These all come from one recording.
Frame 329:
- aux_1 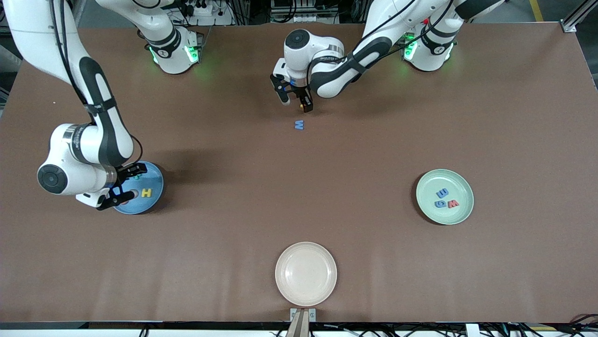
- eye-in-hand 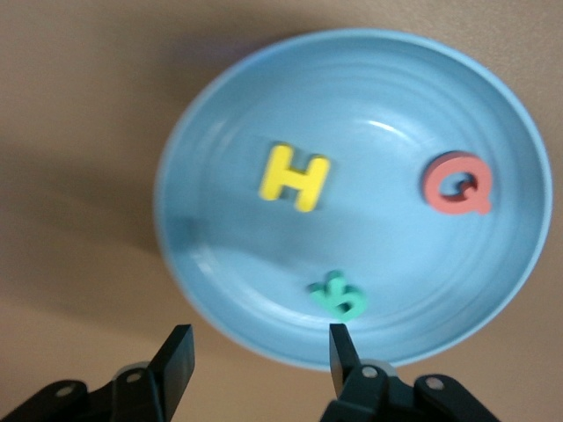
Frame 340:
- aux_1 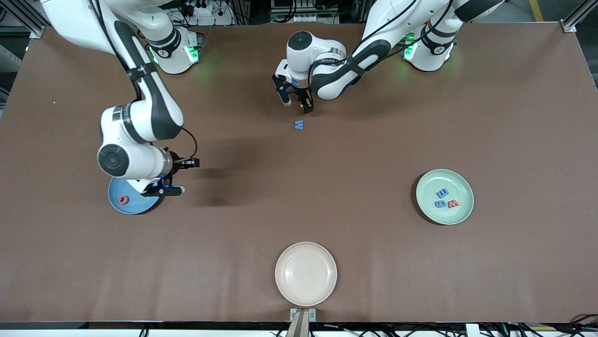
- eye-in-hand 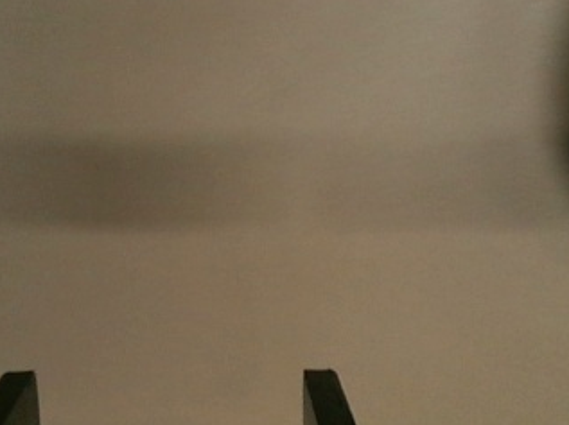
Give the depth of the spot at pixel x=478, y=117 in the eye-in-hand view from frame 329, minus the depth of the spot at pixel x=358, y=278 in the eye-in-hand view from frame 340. -13.1 centimetres
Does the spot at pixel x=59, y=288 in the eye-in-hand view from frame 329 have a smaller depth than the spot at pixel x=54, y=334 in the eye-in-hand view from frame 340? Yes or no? Yes
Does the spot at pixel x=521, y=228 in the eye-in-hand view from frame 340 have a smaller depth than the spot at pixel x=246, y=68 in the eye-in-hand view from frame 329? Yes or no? No
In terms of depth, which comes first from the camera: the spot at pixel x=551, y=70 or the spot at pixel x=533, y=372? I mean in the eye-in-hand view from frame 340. The spot at pixel x=551, y=70
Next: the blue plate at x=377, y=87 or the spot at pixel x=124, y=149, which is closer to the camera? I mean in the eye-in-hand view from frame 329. The blue plate at x=377, y=87
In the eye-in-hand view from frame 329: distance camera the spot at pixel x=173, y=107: 17.9 centimetres
